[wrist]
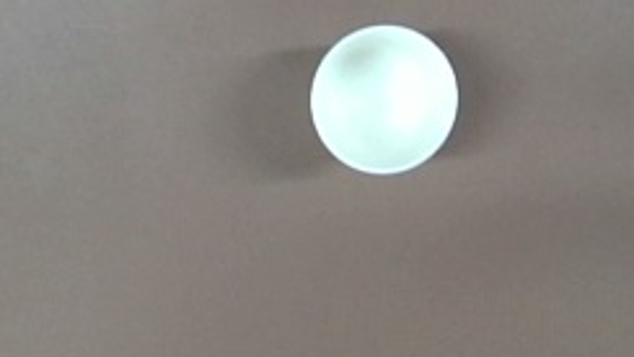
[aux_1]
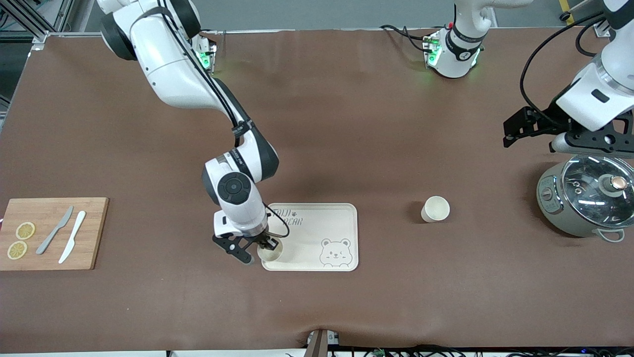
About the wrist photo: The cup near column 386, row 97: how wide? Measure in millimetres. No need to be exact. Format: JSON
{"estimate_mm": 80}

